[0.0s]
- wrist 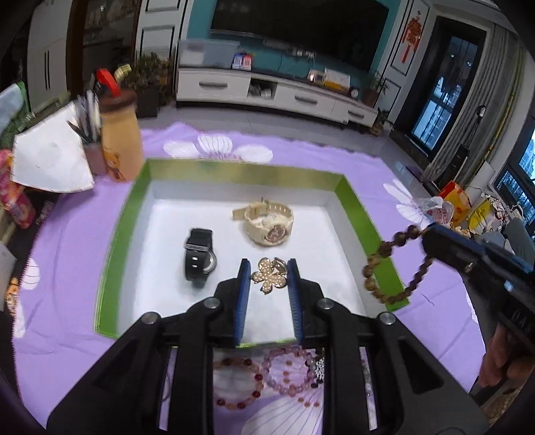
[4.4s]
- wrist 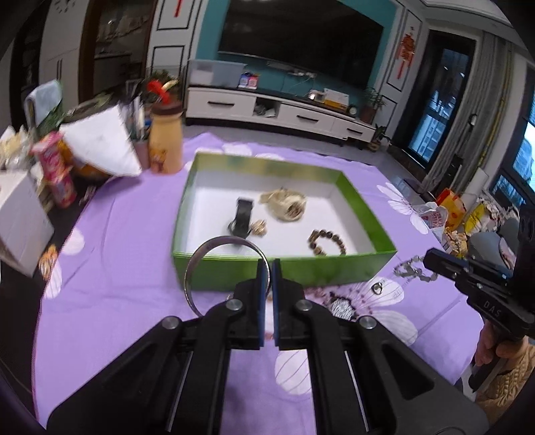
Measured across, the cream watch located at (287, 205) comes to 3 inches.
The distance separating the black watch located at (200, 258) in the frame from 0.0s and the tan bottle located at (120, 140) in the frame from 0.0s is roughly 9 inches.
